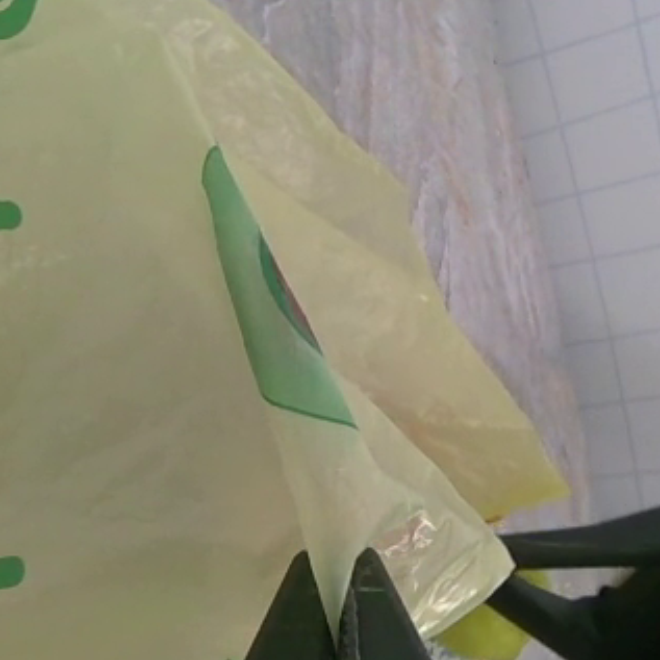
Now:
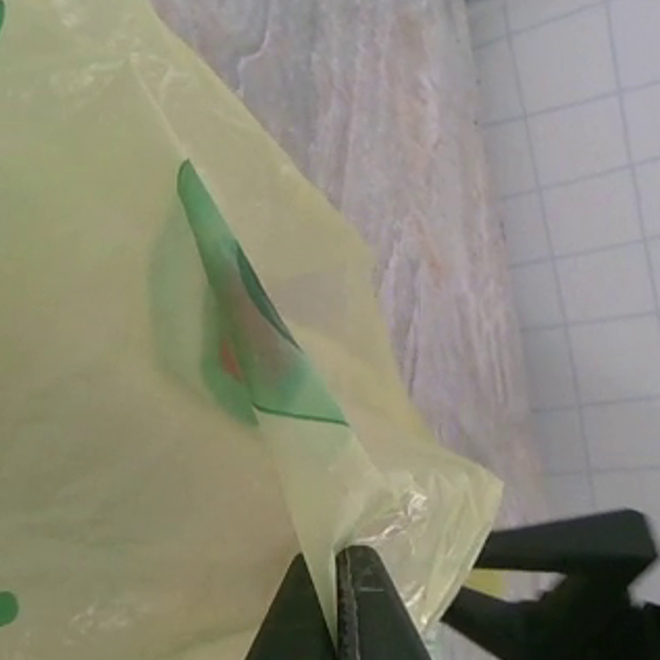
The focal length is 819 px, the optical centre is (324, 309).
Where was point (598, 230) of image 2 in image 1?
[622, 162]
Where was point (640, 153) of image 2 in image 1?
out of view
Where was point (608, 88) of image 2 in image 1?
[626, 19]
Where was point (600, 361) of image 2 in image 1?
[629, 292]
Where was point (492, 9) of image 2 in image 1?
out of view
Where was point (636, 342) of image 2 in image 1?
out of view
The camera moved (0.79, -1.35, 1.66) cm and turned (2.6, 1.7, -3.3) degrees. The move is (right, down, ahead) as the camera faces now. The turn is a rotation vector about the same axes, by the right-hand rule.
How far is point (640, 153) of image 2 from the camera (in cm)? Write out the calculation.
In image 1: out of view, so can't triangulate
Estimated depth ~ 75.6 cm
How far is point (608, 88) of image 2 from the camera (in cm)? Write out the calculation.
In image 1: (626, 19)
Lens distortion: small
Without the rotation = (626, 19) rotated by (-2.6, -1.7, 3.3) degrees = (609, 80)
Parallax in y = 80 - 88 = -8 px, too small to triangulate
Estimated depth ~ 77.2 cm
